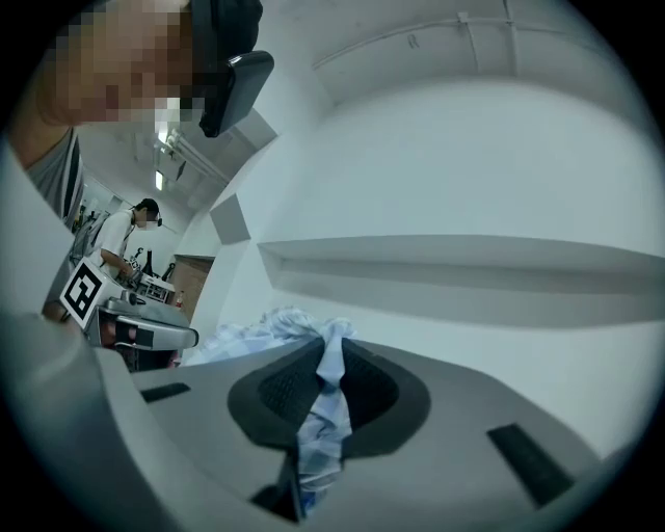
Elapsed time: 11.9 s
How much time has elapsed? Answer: 11.9 s
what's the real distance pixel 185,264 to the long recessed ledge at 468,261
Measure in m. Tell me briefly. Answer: The distance separating pixel 185,264 and the long recessed ledge at 468,261 is roughly 3.420 m.
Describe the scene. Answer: A grey gripper with black fingertips pinches a piece of light blue and white fabric in front of a plain white wall. At the left, a person with a blurred-out face leans in close, wearing something dark on their head. Behind them are another grey device with a black and white square marker and a second person in a white top.
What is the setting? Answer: It is an indoor room with white walls and ceiling lights.
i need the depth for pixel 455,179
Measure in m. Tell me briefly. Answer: Pixel 455,179 appears at a camera distance of 0.286 m.
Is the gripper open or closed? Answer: Closed on some fabric
